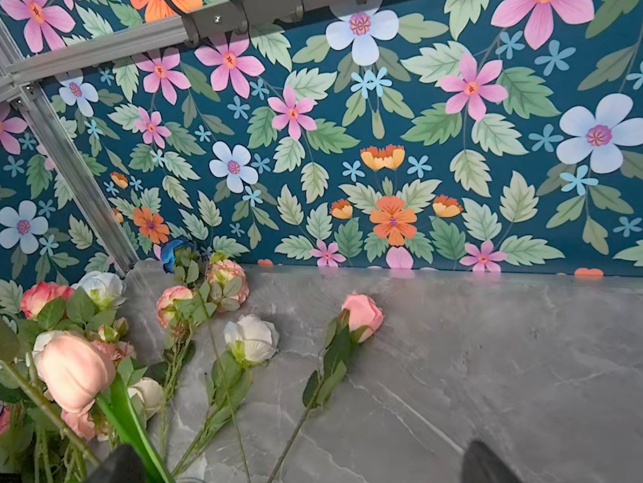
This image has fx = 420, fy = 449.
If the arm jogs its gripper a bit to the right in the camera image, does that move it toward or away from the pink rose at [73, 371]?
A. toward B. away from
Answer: B
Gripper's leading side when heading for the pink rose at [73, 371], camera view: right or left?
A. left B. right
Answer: A
